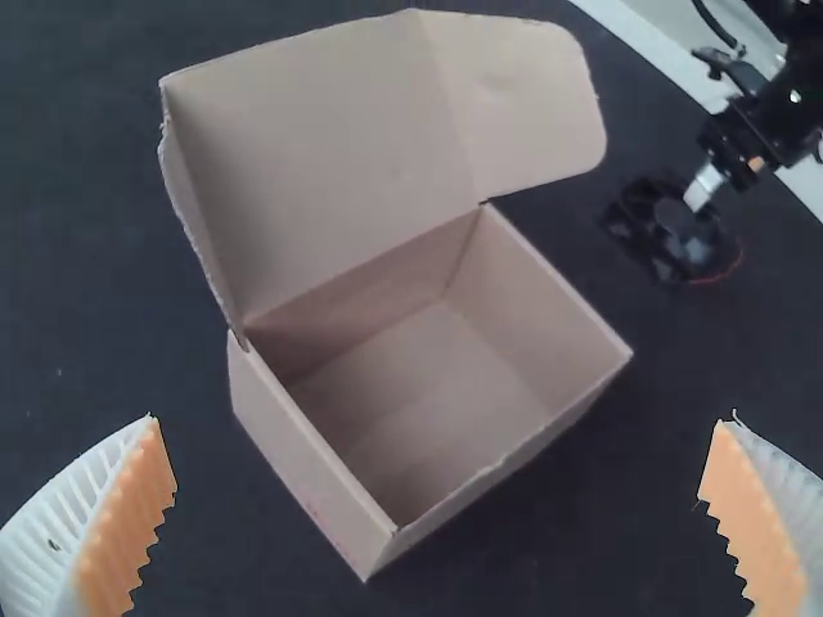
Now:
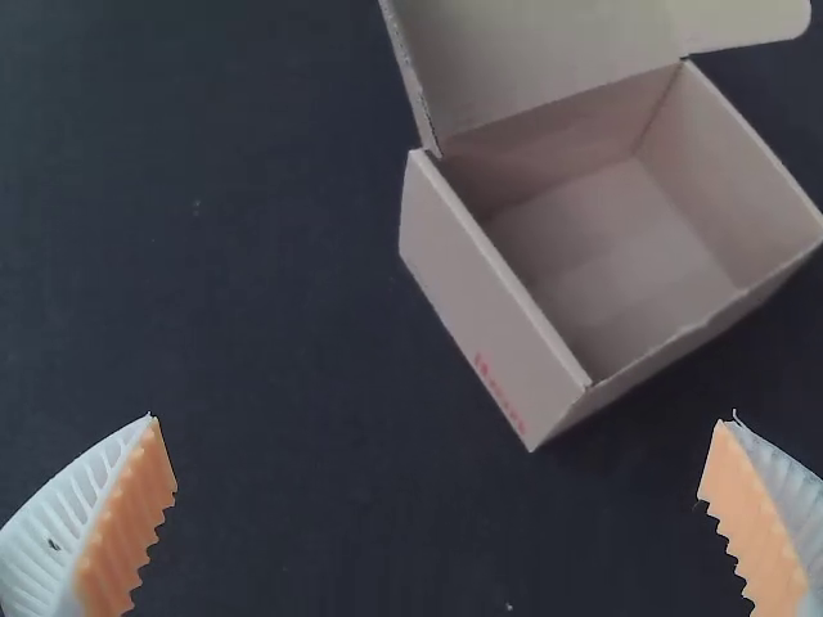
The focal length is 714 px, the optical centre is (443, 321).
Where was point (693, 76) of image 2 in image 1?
[493, 219]
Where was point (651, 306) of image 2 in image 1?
[466, 440]
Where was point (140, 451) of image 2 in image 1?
on the gripper
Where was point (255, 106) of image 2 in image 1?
[98, 275]
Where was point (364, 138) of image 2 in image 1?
[194, 304]
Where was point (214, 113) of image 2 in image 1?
[63, 284]
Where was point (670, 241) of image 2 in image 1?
[482, 375]
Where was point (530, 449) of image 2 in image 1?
[363, 580]
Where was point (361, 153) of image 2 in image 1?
[193, 319]
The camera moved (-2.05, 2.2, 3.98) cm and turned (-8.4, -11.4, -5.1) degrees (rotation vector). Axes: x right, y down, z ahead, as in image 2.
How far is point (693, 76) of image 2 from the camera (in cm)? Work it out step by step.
Match in image 1: (493, 219)
Lens distortion: too large to triangulate
Depth ~ 34.1 cm
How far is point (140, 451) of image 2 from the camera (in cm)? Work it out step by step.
Match in image 1: it moves with the camera, so can't triangulate
Depth ~ 11.2 cm
